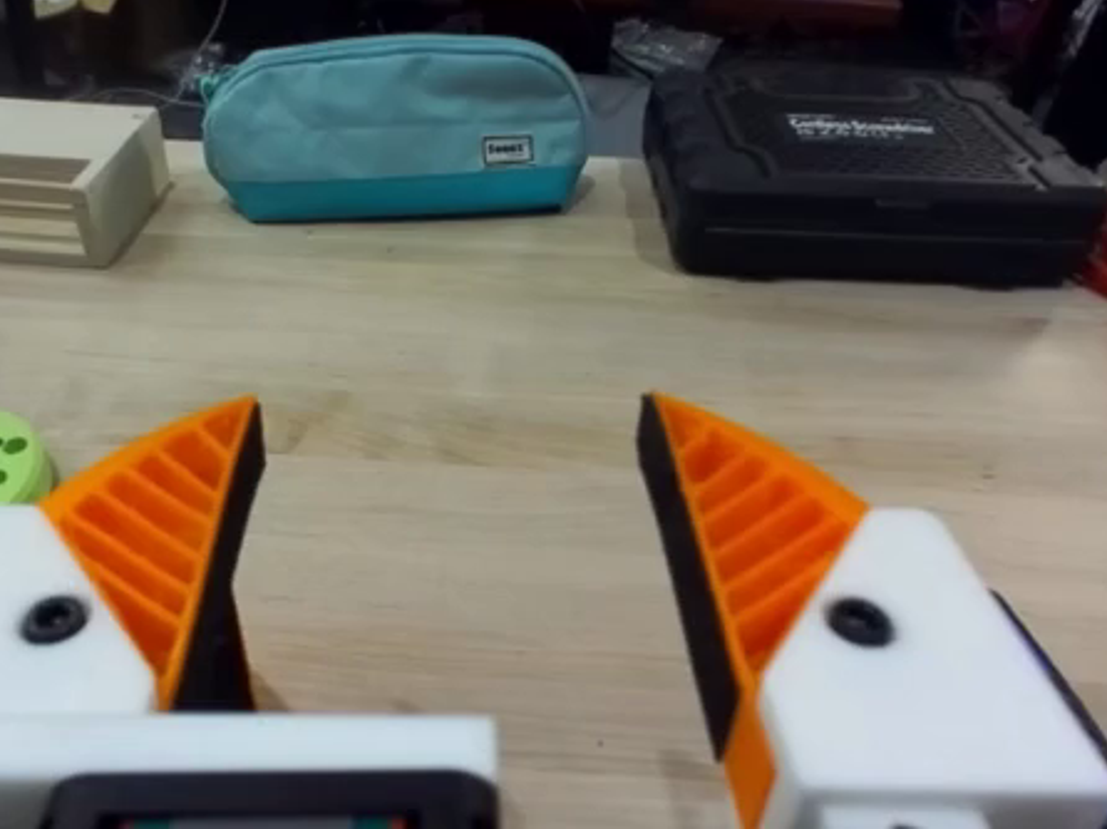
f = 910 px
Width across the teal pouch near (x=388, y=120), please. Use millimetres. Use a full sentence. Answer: The width of the teal pouch near (x=388, y=120) is 107 millimetres.
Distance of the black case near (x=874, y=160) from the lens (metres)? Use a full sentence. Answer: The z-distance from the camera to the black case near (x=874, y=160) is 0.506 metres.
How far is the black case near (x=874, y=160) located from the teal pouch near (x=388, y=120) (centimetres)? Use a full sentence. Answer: The segment joining the black case near (x=874, y=160) and the teal pouch near (x=388, y=120) has a length of 27.8 centimetres.
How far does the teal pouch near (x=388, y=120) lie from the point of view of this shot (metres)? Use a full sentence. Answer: The teal pouch near (x=388, y=120) has a depth from the camera of 0.547 metres.
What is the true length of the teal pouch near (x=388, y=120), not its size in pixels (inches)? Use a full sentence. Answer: The object referred to as the teal pouch near (x=388, y=120) is roughly 9.4 inches long.
